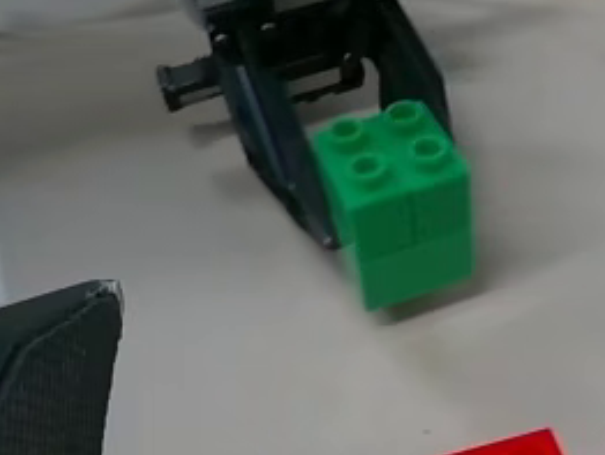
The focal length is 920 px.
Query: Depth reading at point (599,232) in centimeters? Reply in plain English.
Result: The distance between the lens and point (599,232) is 25 centimetres.
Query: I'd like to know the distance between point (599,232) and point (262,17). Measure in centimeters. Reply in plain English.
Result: The actual distance between point (599,232) and point (262,17) is close to 12 centimetres.
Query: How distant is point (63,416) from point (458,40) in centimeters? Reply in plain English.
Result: distance from point (458,40) to point (63,416) is roughly 27 centimetres
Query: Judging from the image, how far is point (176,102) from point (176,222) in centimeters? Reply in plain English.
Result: Going straight from point (176,102) to point (176,222) covers 4 centimetres.
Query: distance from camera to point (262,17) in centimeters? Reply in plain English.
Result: From where the picture was taken, point (262,17) is about 27 centimetres away.
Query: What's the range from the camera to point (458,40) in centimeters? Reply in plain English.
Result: The photo places point (458,40) at a depth of 33 centimetres.
